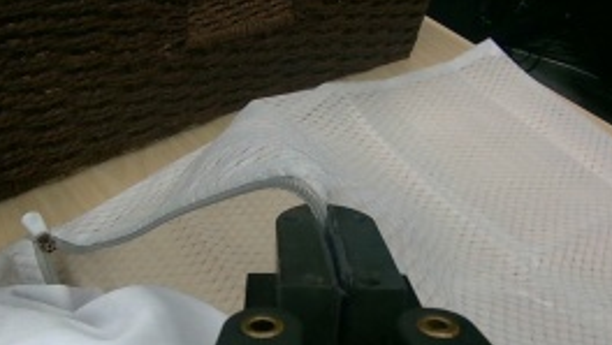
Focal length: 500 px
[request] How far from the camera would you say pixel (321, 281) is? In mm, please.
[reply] 80 mm.
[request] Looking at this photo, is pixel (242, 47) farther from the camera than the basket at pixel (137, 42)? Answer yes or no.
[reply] Yes.
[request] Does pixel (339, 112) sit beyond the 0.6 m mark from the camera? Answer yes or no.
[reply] No.
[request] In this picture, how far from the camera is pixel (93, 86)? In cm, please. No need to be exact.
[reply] 28 cm.
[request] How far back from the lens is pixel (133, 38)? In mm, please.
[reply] 282 mm.
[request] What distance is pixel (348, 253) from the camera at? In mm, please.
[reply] 88 mm.
